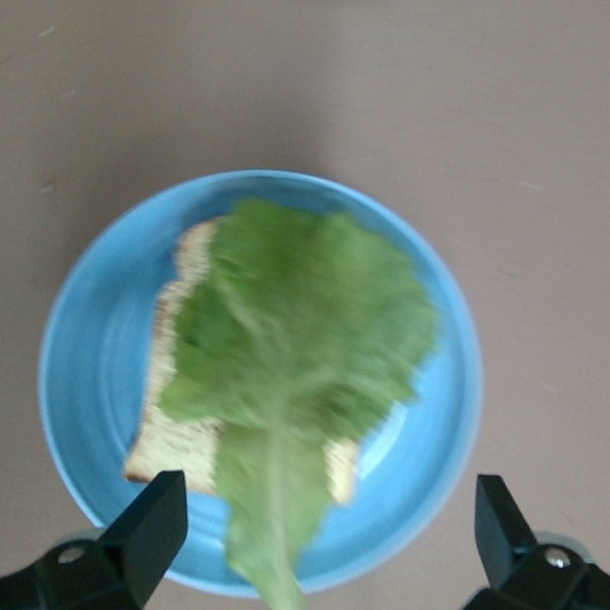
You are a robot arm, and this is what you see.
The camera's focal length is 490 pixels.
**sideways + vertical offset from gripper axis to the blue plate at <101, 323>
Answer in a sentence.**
Aligning the claw with the blue plate at <101, 323> in gripper coordinates takes 10.8 centimeters to the left and 4.6 centimeters up.

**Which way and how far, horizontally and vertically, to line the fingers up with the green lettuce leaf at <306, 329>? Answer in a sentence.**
Shift it 1.5 centimeters to the left and 4.5 centimeters up.

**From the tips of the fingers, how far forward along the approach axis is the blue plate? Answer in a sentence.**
The blue plate is 6.2 centimeters ahead.

